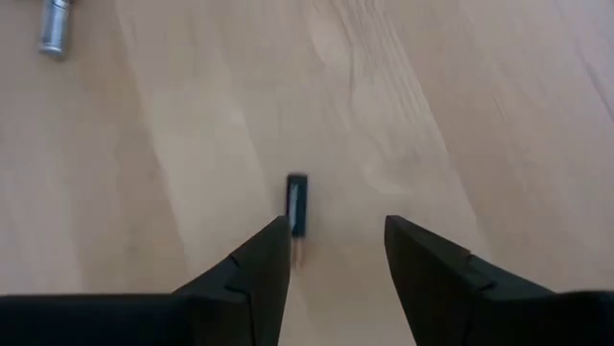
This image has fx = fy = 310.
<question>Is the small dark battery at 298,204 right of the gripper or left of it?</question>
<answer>left</answer>
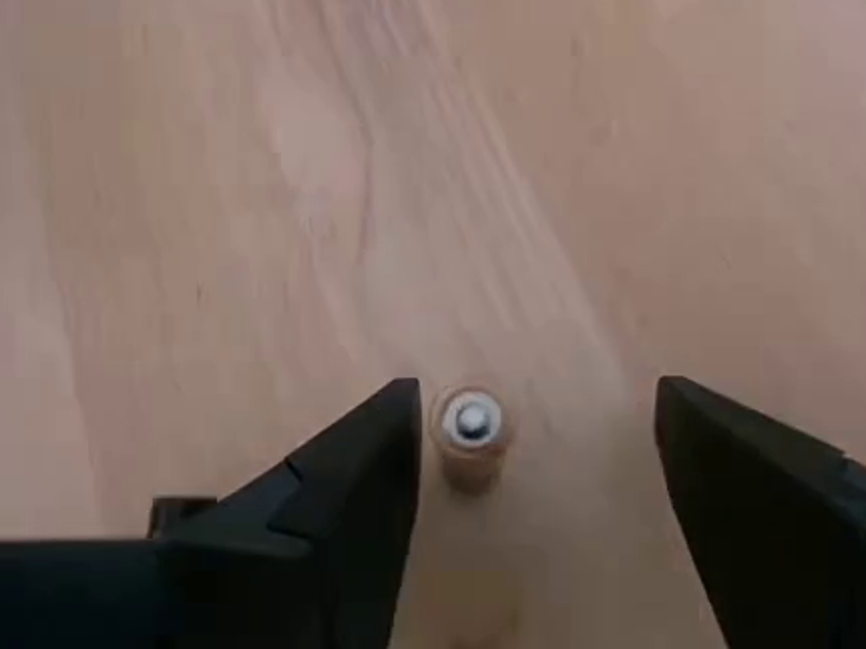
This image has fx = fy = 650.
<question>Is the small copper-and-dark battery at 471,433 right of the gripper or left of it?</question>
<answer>left</answer>
